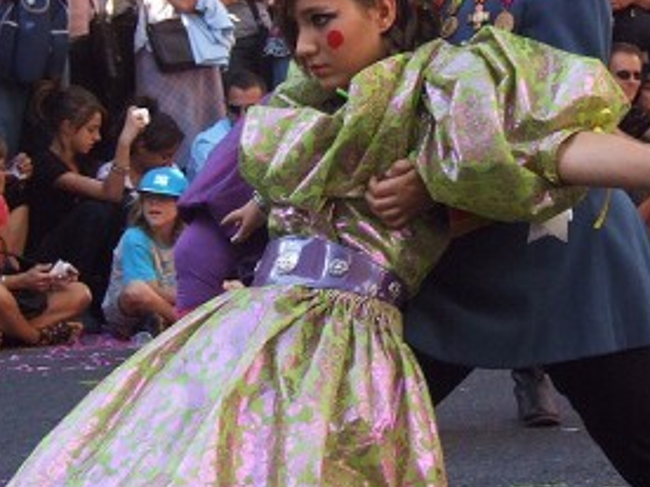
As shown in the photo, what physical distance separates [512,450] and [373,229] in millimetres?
3491

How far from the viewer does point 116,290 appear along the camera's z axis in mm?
11155

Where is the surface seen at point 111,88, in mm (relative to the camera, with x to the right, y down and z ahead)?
(-975, -711, 12379)

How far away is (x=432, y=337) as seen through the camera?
4900 mm

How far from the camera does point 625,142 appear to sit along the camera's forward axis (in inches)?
180

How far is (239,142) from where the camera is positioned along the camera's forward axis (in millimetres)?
4949

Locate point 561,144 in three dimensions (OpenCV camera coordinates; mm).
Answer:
(403, -168, 4605)

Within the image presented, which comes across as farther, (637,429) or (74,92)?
(74,92)

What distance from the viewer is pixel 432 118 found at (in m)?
4.70

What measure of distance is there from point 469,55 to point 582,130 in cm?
24

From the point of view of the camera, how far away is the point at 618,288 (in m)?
4.97

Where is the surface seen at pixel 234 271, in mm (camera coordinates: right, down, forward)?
(-193, 60, 5758)

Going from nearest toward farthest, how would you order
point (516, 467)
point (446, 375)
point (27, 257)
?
point (446, 375) < point (516, 467) < point (27, 257)

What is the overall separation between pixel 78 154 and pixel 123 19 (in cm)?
93

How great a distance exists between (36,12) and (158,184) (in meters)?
0.92

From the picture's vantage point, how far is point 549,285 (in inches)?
194

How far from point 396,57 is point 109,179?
686cm

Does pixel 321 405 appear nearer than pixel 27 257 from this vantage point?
Yes

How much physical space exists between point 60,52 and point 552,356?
273 inches

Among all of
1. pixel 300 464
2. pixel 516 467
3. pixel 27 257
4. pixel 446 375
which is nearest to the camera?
pixel 300 464

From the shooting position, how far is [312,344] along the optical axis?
15.0 ft

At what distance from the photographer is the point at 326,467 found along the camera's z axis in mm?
4374

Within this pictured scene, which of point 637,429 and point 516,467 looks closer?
point 637,429
